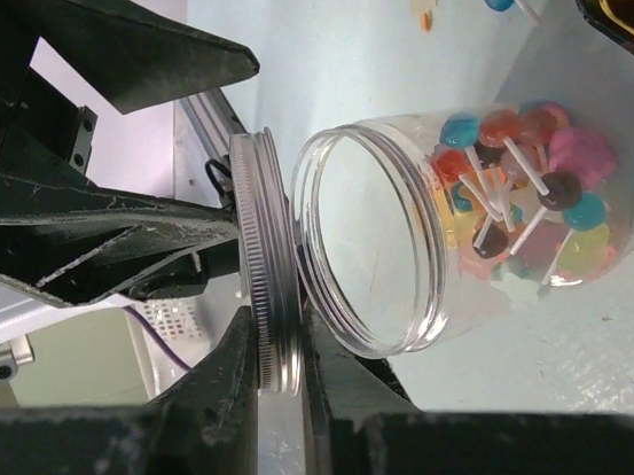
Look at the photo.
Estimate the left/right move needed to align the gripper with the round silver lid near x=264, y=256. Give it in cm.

left: 0.4

